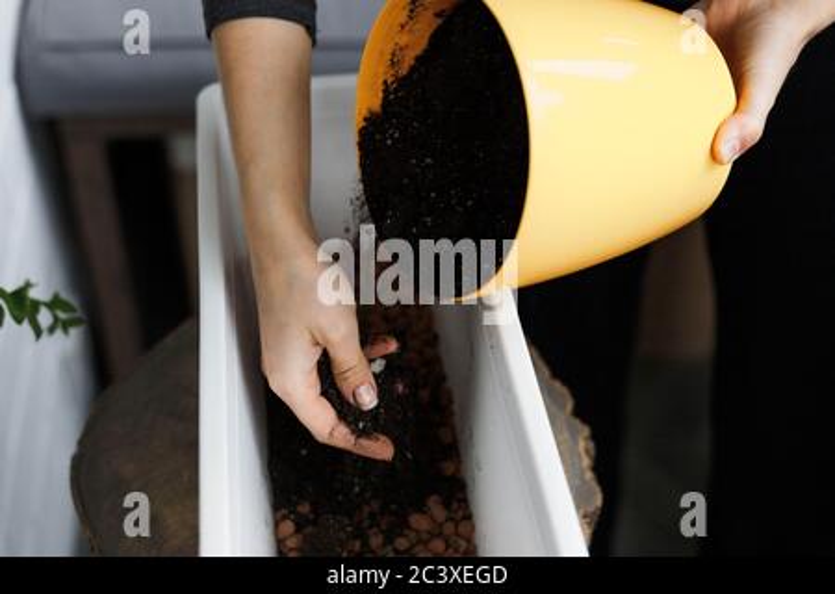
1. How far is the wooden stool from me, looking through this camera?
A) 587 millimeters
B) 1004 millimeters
B)
